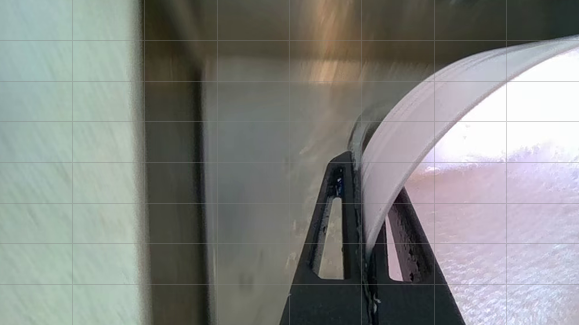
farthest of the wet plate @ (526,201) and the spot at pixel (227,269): the spot at pixel (227,269)
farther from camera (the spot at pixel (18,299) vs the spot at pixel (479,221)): the spot at pixel (18,299)
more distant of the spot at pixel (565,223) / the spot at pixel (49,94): the spot at pixel (49,94)
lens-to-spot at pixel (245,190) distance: 0.46 meters
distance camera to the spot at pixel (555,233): 0.17 meters
